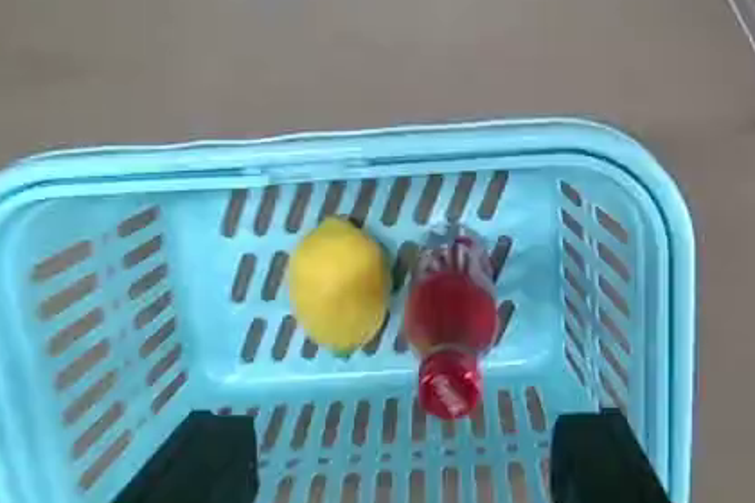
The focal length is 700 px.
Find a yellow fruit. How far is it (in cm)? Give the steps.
Position in the image: (338, 282)
Edges: (297, 243), (382, 328)
Size in pixels = √((382 − 297)² + (328 − 243)²) = 120 px
True size ≈ 7.6 cm
Depth = focal length × true size ÷ size in pixels = 700 × 7.6 ÷ 120 = 44.3 cm
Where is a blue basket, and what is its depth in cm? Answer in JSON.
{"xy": [320, 150], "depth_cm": 28.0}
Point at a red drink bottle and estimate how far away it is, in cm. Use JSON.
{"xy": [452, 317], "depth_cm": 34.4}
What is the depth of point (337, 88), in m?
0.45
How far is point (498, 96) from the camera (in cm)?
45.6
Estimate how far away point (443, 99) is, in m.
0.46
